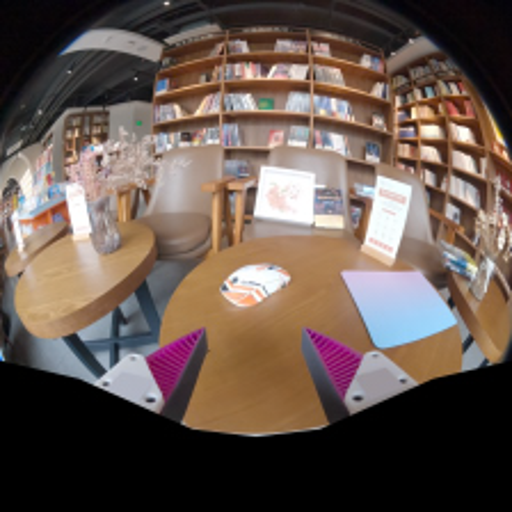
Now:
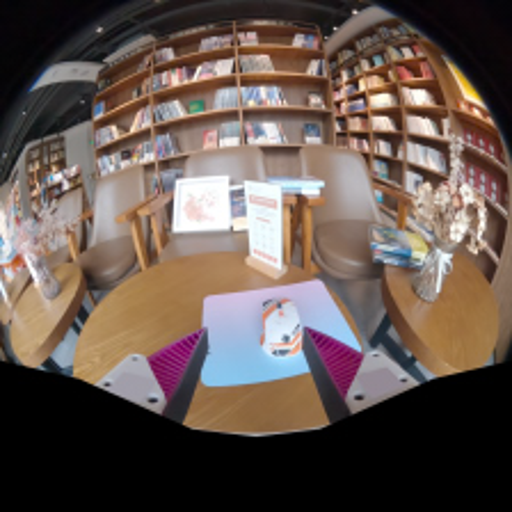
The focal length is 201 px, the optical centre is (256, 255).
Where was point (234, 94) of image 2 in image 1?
[306, 100]
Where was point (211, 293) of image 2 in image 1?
[345, 269]
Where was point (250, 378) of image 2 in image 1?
[406, 337]
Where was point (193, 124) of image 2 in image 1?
[260, 120]
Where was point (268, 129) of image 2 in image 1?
[335, 140]
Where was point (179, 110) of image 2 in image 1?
[250, 104]
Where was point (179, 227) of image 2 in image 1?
[260, 212]
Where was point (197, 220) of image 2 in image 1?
[279, 209]
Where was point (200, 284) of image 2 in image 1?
[327, 260]
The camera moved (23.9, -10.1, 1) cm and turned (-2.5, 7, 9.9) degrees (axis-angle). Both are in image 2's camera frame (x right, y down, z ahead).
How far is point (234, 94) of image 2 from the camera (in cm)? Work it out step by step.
In image 1: (306, 100)
Lens distortion: too large to triangulate
Depth by eye ≈ 134.0 cm
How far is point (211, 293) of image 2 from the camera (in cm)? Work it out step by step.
In image 1: (345, 269)
Lens distortion: too large to triangulate
Depth by eye ≈ 42.5 cm
